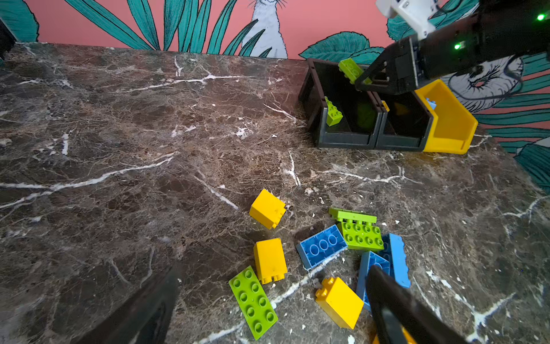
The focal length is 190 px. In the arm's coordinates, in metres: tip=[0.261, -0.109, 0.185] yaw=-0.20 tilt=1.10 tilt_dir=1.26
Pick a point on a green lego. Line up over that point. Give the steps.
Green lego: pixel (255, 305)
Spot straight below the gripper: (238, 298)
Error right in the image ≈ 0.020 m
Error up in the image ≈ -0.006 m
Image right, in the arm's axes = (cos(yaw), sin(yaw)) = (cos(-0.20), sin(-0.20)) = (0.980, -0.199)
Image up, in the arm's axes = (-sin(yaw), cos(yaw)) = (0.199, 0.980)
Move = error right × image right + error up × image up = 0.020 × (0.980, -0.199) + (-0.006) × (0.199, 0.980) = (0.018, -0.010) m
Target = tip + move = (0.261, -0.109) + (0.018, -0.010) = (0.279, -0.119) m
Length of the move = √(0.018² + (-0.010)²) = 0.021 m
Lined up before moving (within 0.02 m)? 0.021 ≥ 0.02, so no
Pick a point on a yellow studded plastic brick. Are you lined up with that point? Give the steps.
Yellow studded plastic brick: pixel (339, 301)
Spot straight below the gripper: (238, 298)
Error right in the image ≈ 0.116 m
Error up in the image ≈ -0.004 m
Image right, in the arm's axes = (cos(yaw), sin(yaw)) = (cos(-0.20), sin(-0.20)) = (0.980, -0.199)
Image up, in the arm's axes = (-sin(yaw), cos(yaw)) = (0.199, 0.980)
Move = error right × image right + error up × image up = 0.116 × (0.980, -0.199) + (-0.004) × (0.199, 0.980) = (0.113, -0.027) m
Target = tip + move = (0.261, -0.109) + (0.113, -0.027) = (0.374, -0.136) m
Length of the move = √(0.113² + (-0.027)²) = 0.116 m
Lined up (within 0.02 m)? 0.116 ≥ 0.02, so no
